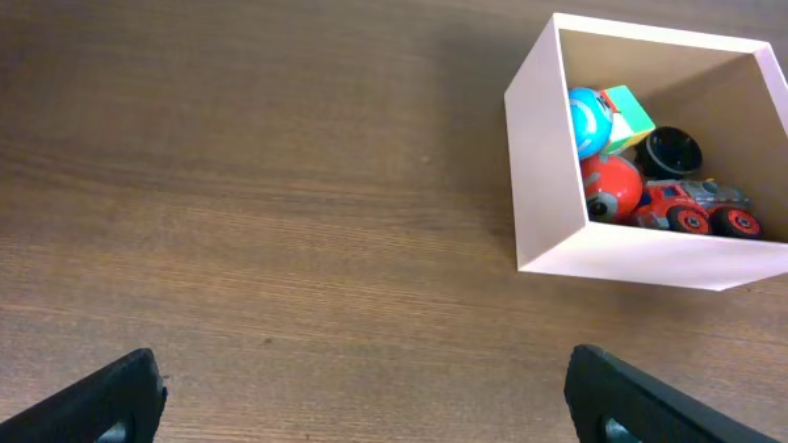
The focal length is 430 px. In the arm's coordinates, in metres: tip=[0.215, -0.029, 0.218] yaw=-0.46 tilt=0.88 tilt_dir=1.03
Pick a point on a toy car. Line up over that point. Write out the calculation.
Toy car: at (696, 207)
Where the gripper would land: (333, 396)
Gap right in the picture: about 0.278 m
Gap up in the picture: about 0.139 m
Picture right, in the arm's axes = (cos(yaw), sin(yaw)) = (cos(-0.46), sin(-0.46)) = (0.896, -0.444)
Picture up, in the arm's axes = (-sin(yaw), cos(yaw)) = (0.444, 0.896)
Move = gap right * picture right + gap up * picture up = 0.278 * (0.896, -0.444) + 0.139 * (0.444, 0.896) = (0.311, 0.001) m
Target = tip + move = (0.215, -0.029) + (0.311, 0.001) = (0.526, -0.028) m
Distance to move = sqrt(0.311^2 + 0.001^2) = 0.311 m
Lined up before moving (within 0.02 m)? 0.311 >= 0.02, so no
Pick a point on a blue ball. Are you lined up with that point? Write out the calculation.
Blue ball: at (587, 104)
Where the gripper would land: (333, 396)
Gap right in the picture: about 0.186 m
Gap up in the picture: about 0.210 m
Picture right, in the arm's axes = (cos(yaw), sin(yaw)) = (cos(-0.46), sin(-0.46)) = (0.896, -0.444)
Picture up, in the arm's axes = (-sin(yaw), cos(yaw)) = (0.444, 0.896)
Move = gap right * picture right + gap up * picture up = 0.186 * (0.896, -0.444) + 0.210 * (0.444, 0.896) = (0.260, 0.106) m
Target = tip + move = (0.215, -0.029) + (0.260, 0.106) = (0.475, 0.077) m
Distance to move = sqrt(0.260^2 + 0.106^2) = 0.281 m
Lined up (within 0.02 m)? 0.281 >= 0.02, so no
